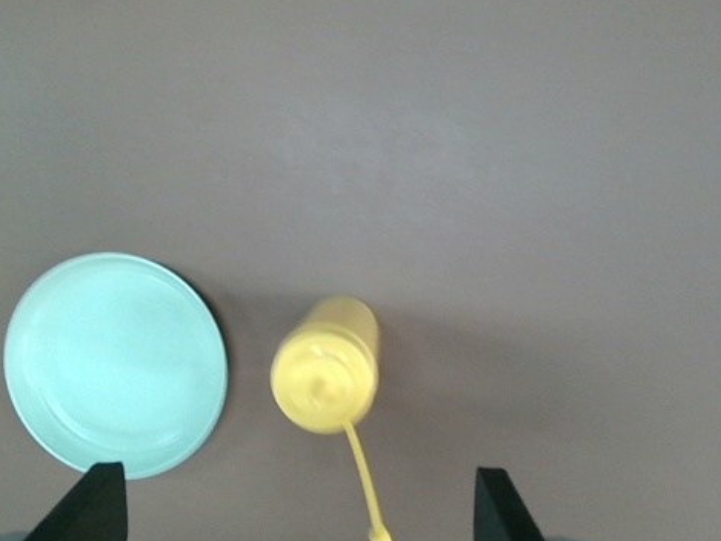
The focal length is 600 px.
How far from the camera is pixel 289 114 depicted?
51.1cm

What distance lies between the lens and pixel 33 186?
52.6 centimetres

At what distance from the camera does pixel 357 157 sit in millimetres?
511

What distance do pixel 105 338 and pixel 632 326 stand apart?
459mm

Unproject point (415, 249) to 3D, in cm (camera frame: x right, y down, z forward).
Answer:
(4.7, -1.8, 51.4)

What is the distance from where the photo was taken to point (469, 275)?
51.4cm

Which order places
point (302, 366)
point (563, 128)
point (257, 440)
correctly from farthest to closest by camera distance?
1. point (257, 440)
2. point (563, 128)
3. point (302, 366)

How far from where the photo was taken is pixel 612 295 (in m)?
0.509

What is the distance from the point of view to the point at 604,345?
51.2 centimetres

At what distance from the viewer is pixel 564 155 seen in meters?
0.503

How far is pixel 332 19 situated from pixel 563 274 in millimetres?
293

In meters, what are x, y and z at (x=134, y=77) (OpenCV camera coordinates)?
(-0.199, -0.170, 0.515)

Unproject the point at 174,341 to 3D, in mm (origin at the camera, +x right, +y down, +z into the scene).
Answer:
(-164, 63, 520)

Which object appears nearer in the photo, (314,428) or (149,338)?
(314,428)

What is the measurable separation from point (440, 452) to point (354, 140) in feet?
0.926

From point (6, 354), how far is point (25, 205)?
0.440 feet

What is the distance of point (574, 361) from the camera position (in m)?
0.514

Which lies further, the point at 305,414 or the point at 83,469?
the point at 83,469

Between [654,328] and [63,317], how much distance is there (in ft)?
1.684

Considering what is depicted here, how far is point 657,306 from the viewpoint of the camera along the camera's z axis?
50.8 centimetres

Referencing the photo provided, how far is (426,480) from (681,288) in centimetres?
27.4

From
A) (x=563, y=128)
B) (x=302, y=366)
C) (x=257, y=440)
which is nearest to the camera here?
(x=302, y=366)

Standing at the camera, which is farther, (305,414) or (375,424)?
(375,424)
